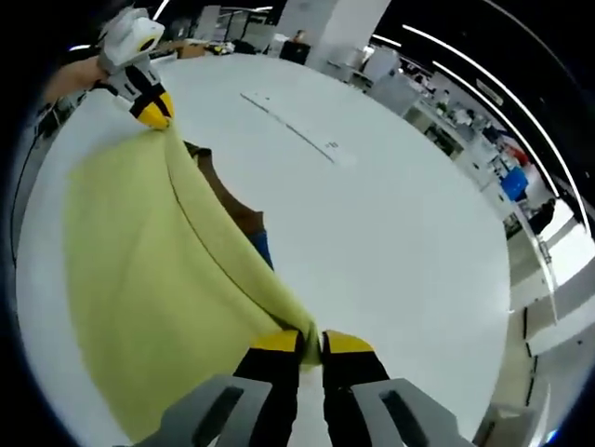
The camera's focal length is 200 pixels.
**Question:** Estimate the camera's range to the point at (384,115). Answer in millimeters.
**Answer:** 532 mm

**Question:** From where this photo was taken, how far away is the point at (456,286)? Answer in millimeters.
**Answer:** 207 mm

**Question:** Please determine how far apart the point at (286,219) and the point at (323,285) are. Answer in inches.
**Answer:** 3 in

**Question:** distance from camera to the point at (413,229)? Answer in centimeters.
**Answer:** 23 cm

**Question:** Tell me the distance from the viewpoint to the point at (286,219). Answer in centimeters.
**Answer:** 18 cm

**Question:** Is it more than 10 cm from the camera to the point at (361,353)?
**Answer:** no

